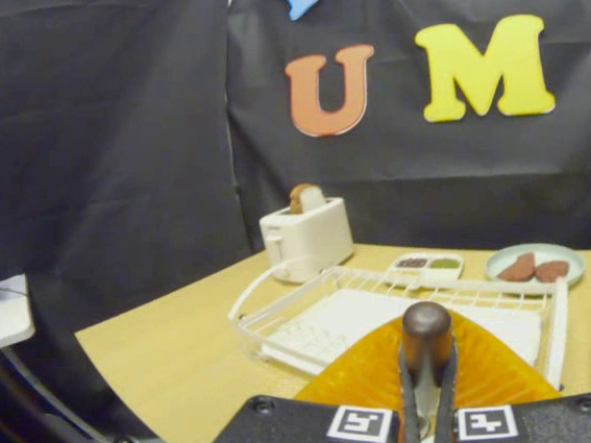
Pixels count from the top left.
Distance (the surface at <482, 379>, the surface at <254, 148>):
1.138 m
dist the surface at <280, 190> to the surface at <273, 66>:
0.486 m
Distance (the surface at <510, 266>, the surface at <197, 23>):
1.327 m
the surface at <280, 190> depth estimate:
1.132 m
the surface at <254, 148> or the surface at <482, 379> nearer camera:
the surface at <482, 379>
